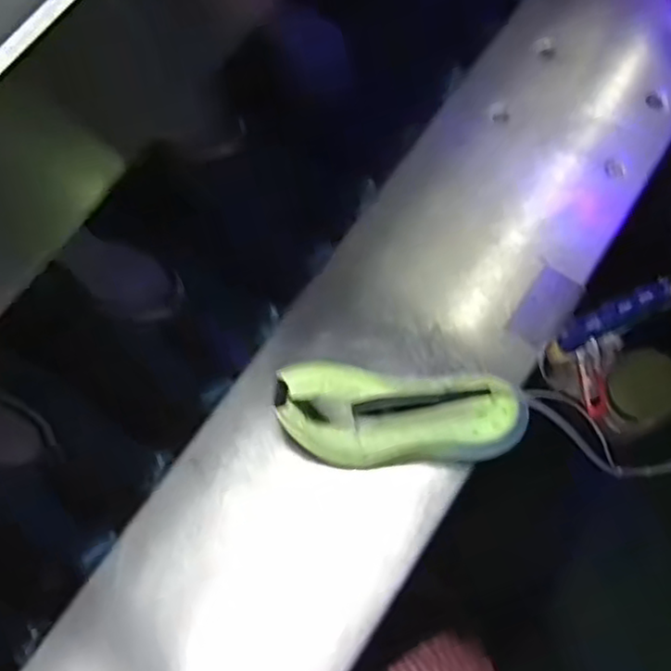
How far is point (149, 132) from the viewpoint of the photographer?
30.57 inches

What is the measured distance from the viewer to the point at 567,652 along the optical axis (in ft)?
3.482

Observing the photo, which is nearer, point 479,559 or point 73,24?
point 73,24

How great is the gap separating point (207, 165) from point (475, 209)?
295mm

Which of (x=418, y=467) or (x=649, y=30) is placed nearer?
(x=418, y=467)

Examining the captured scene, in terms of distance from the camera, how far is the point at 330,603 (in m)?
0.628

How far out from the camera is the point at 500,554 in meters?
1.118

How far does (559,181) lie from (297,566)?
1.605 feet

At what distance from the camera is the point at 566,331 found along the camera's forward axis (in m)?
0.642

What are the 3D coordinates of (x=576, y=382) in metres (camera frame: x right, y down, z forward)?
(0.253, 0.051, 0.716)

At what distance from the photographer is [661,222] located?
0.985 meters

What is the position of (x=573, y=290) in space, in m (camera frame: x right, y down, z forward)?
(0.241, -0.043, 0.702)

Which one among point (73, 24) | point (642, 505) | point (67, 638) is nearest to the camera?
point (67, 638)

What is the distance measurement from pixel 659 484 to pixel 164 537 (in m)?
0.729

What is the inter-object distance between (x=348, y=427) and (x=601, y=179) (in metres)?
0.398

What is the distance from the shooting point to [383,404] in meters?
0.629

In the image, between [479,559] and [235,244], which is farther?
[479,559]

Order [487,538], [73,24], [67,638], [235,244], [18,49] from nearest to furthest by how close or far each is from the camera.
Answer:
[18,49] → [67,638] → [73,24] → [235,244] → [487,538]

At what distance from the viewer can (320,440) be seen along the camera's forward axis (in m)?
0.628

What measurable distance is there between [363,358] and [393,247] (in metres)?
0.127

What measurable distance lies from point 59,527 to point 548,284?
56.2cm

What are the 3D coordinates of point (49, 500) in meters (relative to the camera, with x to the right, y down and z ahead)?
(-0.294, 0.175, 0.746)

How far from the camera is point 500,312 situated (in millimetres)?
698
